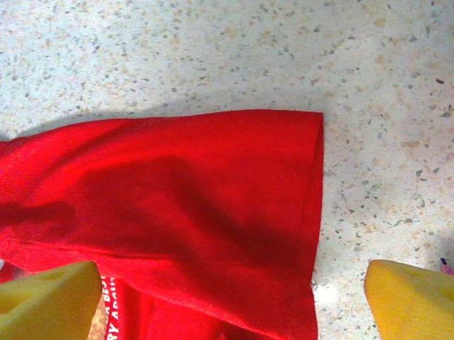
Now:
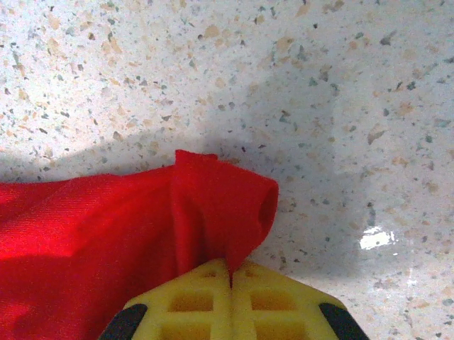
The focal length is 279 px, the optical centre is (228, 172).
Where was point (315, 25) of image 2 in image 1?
[280, 24]
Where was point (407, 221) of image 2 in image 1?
[336, 130]
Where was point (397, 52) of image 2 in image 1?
[322, 34]
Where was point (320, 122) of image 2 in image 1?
[285, 75]
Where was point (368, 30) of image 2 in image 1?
[307, 24]
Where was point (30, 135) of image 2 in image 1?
[125, 93]
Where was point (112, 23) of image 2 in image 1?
[176, 29]
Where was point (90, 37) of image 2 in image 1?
[164, 37]
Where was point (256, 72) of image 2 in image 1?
[250, 50]
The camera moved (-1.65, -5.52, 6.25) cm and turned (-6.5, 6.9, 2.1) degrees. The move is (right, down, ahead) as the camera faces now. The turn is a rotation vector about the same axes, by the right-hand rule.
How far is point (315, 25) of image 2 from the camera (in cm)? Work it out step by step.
Same point in image 1: (280, 24)
Lens distortion: small
With the camera's turn undone = (280, 24) rotated by (6.5, -6.9, -2.1) degrees = (242, -18)
Shift in x = 242 - 315 = -73 px
Pixels from centre = 242 - 228 = 14 px
Depth = (focal length * move right - pixels from centre * move ahead) / shift = (279 * (-1.65) - 14 * 6.25) / (-73) = (-460.35 - 87.5) / (-73) = -547.85 / (-73) = 7.5 cm
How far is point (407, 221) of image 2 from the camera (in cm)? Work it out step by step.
Same point in image 1: (336, 130)
Lens distortion: small
With the camera's turn undone = (336, 130) rotated by (6.5, -6.9, -2.1) degrees = (299, 96)
Shift in y = 96 - 221 = -125 px
Pixels from centre = 96 - 172 = -76 px
Depth = (focal length * move down - pixels from centre * move ahead) / shift = (279 * (-5.52) - (-76) * 6.25) / (-125) = (-1540.08 - (-475)) / (-125) = -1065.08 / (-125) = 8.5 cm
